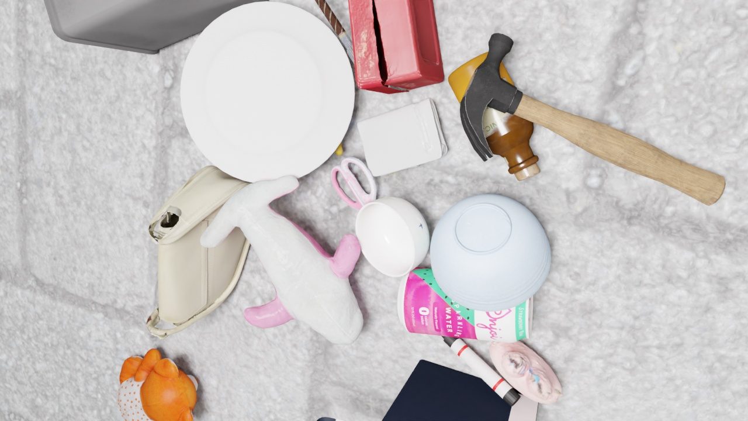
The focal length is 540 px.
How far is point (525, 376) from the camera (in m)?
0.657
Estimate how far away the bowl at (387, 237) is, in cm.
70.9
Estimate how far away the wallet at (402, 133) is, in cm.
72.3
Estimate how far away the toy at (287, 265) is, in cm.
76.0
